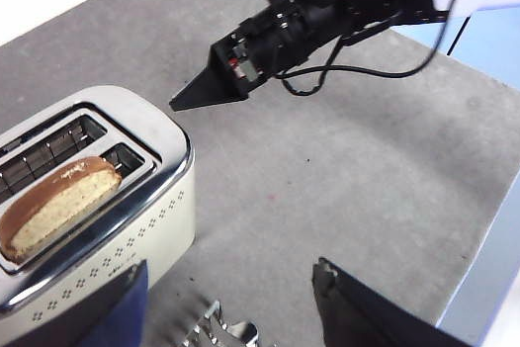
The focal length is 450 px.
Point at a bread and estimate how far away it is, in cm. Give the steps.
Location: (64, 195)
Edges: (0, 244), (108, 163)
Apparent size = sqrt((108 - 0)^2 + (244 - 163)^2) = 135 px
Actual size ≈ 9.7 cm
Distance = focal length * actual size / apparent size = 450 * 9.7 / 135 = 32.3 cm
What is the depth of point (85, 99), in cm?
46.4
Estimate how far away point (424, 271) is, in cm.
56.6
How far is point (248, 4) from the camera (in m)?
0.90
